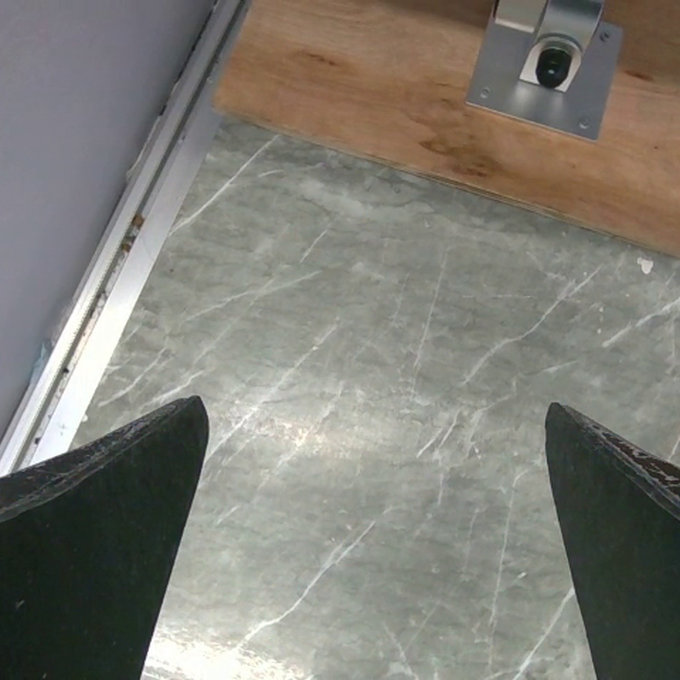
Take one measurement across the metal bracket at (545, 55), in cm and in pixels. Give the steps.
Actual size: about 10.0 cm
Endpoints: (484, 38), (614, 75)
Size in the image = sqrt((614 - 484)^2 + (75 - 38)^2) = 135 px
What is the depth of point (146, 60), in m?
0.427
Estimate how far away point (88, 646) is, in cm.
9.4
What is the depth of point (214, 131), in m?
0.440
